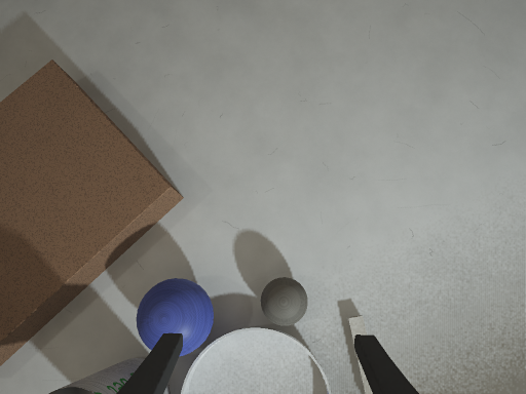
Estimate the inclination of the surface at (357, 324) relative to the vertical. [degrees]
89

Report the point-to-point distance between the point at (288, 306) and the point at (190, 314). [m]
0.08

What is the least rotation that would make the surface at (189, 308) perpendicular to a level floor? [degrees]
51

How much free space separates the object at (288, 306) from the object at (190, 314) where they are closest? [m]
0.04

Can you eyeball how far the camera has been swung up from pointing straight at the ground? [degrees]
14

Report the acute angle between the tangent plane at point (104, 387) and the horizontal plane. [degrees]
90

